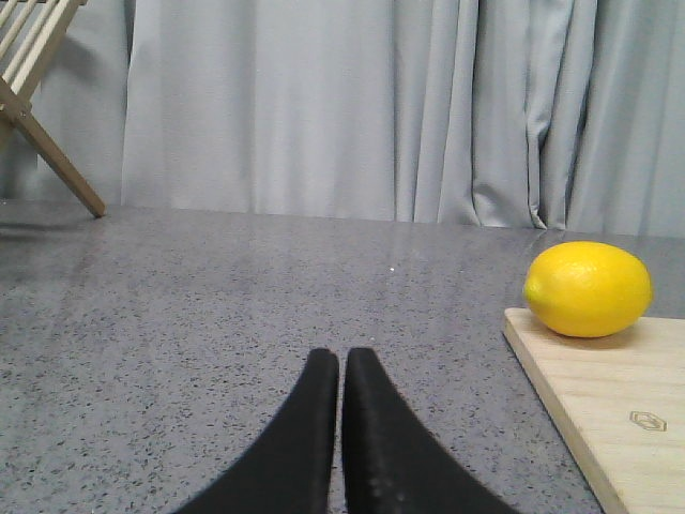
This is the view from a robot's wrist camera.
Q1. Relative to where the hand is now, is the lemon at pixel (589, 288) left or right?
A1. right

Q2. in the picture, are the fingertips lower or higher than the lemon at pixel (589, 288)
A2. Lower.

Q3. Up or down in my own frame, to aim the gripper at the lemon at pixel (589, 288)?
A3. Down.

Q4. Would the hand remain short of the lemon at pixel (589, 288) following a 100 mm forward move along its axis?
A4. Yes.

